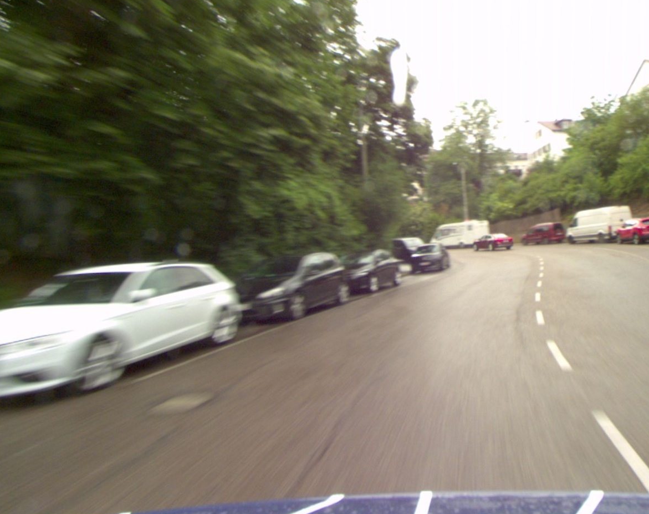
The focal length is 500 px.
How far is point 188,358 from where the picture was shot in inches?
341

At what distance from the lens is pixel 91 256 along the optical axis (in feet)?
55.9

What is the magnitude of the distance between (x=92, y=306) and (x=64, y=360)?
2.48m

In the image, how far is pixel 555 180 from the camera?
50348mm

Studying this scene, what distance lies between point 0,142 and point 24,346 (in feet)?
17.9

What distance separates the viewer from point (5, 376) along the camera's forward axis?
5.79 meters

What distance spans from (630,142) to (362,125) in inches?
1176

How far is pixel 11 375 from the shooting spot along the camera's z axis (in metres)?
5.82

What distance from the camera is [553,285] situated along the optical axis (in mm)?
14027

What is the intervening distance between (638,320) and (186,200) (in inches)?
609

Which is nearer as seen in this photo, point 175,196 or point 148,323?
point 148,323

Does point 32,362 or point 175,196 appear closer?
point 32,362

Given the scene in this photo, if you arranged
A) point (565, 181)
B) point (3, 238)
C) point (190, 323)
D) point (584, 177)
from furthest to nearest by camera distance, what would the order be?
point (565, 181) > point (584, 177) > point (3, 238) > point (190, 323)

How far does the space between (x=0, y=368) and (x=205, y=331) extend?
9.51 ft

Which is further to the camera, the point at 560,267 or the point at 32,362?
the point at 560,267

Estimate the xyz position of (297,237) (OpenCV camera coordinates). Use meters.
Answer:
(-0.81, -0.77, 20.30)

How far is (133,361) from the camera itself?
694 cm

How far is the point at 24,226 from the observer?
15.3m

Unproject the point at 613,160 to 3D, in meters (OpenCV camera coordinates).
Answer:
(27.44, -9.11, 43.11)

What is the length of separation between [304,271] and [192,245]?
817cm

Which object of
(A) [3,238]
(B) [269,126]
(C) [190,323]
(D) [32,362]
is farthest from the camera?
(A) [3,238]

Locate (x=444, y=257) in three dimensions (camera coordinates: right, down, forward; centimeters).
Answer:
(671, 2, 2675)

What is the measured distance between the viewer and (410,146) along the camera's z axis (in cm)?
3535
